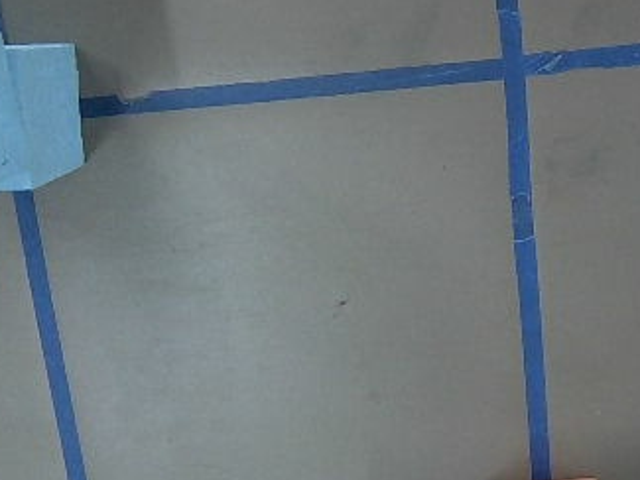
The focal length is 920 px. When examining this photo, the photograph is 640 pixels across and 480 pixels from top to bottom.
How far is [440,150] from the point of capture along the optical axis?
43.2 cm

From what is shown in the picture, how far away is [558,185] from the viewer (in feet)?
1.404

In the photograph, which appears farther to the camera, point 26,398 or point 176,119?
point 26,398

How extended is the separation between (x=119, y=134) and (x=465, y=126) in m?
0.168

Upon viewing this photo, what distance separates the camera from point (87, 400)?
0.495 metres

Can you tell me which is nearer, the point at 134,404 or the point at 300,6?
the point at 300,6

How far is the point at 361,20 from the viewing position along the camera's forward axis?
423mm

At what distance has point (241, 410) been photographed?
0.483 meters

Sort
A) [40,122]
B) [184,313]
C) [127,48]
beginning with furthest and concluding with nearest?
[184,313]
[127,48]
[40,122]

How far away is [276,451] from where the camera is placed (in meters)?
0.487

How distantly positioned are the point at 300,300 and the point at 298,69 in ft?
0.375

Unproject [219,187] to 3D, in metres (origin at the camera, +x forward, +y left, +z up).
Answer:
(0.455, 0.049, 0.026)

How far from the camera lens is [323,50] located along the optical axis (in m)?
0.429

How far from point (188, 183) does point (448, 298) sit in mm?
139

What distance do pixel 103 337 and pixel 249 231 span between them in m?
0.096

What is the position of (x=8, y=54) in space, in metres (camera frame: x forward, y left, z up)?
(0.392, 0.128, 0.077)

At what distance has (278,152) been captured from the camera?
0.445 m

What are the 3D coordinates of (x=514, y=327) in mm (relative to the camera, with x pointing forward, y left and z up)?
(449, -96, -44)

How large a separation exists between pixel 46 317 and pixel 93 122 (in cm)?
10.5

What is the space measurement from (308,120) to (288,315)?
9.9 centimetres

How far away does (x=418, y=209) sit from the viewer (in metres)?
0.441

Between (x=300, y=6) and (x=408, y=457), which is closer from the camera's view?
(x=300, y=6)

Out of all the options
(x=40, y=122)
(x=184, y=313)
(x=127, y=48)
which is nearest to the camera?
(x=40, y=122)
